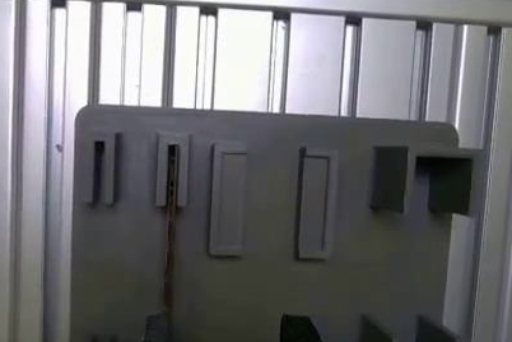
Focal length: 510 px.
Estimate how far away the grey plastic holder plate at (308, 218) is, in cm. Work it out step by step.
True size ≈ 20.4 cm
Edges: (72, 278), (442, 295)
Size in the image = √((442 - 72)² + (295 - 278)²) = 370 px
Distance = focal length × true size / size in the image = 510 × 20.4 / 370 = 28.1 cm
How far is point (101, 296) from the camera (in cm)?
26.9
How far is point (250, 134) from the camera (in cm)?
26.4
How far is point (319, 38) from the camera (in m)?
0.270
